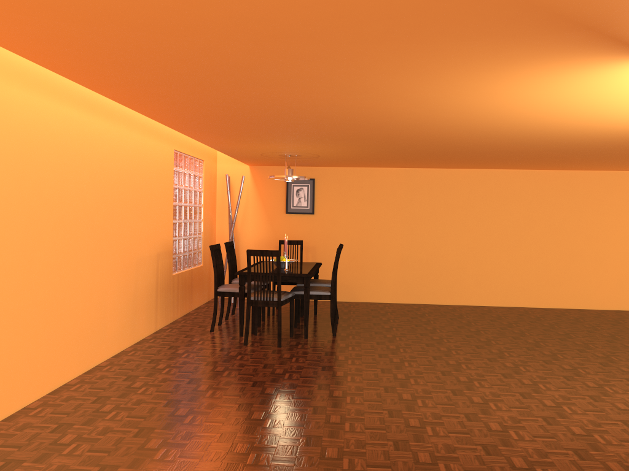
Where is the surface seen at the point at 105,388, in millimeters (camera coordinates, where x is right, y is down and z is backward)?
(-1282, 942, -3348)

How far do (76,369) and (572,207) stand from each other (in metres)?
5.82

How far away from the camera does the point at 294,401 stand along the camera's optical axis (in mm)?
3185

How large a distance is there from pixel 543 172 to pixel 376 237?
2.21 meters

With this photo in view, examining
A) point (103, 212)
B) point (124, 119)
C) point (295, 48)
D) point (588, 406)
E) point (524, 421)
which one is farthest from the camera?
point (124, 119)

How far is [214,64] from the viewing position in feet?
7.49

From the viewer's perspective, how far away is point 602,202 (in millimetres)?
6684

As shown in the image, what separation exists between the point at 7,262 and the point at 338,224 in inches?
179

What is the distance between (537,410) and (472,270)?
151 inches

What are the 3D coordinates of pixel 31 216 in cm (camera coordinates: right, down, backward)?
(-157, -11, -302)

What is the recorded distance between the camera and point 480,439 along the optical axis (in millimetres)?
2690

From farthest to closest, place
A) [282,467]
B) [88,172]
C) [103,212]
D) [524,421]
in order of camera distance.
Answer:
1. [103,212]
2. [88,172]
3. [524,421]
4. [282,467]

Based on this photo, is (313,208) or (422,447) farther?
(313,208)

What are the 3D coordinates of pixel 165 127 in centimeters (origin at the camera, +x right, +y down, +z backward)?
(-140, -102, -511)

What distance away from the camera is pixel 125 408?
3.01 m

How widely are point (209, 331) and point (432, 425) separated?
2696 millimetres

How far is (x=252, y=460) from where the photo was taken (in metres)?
2.41

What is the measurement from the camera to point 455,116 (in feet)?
10.9

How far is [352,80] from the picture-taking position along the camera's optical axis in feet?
8.18

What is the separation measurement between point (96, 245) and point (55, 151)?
0.79 metres

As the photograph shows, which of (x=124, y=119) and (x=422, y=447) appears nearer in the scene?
(x=422, y=447)

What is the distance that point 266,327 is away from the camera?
525 cm

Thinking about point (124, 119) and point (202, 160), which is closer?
point (124, 119)
